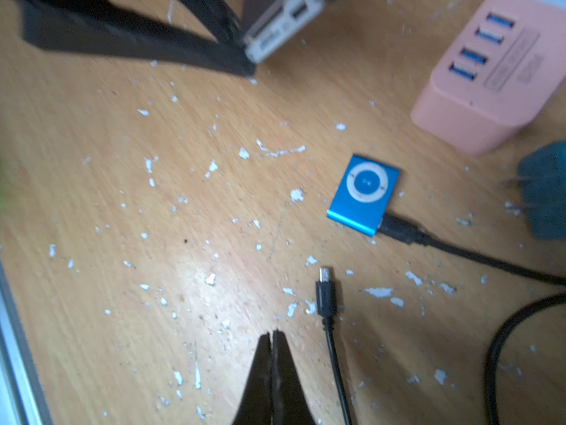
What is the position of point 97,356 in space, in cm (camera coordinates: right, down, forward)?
(-13.7, 9.9, 16.6)

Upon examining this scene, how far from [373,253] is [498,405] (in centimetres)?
8.5

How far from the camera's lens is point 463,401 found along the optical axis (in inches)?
4.95

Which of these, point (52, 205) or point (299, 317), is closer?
point (299, 317)

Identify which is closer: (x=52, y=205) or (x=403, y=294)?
(x=403, y=294)

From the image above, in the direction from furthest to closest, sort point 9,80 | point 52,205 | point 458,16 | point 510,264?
point 9,80 > point 52,205 > point 458,16 > point 510,264

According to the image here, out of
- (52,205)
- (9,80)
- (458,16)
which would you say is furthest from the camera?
(9,80)

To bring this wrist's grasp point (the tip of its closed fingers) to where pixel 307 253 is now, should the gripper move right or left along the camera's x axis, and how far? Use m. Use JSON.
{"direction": "right", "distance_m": 0.022}

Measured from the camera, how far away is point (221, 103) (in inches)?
7.37

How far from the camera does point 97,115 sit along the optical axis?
0.694 ft

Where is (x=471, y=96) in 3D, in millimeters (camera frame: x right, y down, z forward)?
(92, -53, 124)

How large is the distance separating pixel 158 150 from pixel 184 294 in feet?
0.365

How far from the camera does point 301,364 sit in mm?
141

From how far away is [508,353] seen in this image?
4.98 inches

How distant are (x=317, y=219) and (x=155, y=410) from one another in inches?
6.22

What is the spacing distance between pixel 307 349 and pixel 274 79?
0.177 m

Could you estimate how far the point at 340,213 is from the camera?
0.470 ft

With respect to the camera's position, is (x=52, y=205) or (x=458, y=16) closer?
(x=458, y=16)

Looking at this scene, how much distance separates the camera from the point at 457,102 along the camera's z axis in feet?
0.411

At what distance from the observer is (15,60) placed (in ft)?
0.830

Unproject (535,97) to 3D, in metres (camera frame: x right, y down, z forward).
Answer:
(0.117, -0.050, 0.119)

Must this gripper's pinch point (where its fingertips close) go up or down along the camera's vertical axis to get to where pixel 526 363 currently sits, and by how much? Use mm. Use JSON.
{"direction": "down", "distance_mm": 18}

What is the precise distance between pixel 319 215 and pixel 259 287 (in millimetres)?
58

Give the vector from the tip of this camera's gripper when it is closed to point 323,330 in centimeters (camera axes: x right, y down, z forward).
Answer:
(3.0, 1.4, 4.6)

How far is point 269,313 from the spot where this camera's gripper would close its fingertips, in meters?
0.055

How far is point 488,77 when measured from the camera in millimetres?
125

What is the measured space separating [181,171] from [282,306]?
12.1 cm
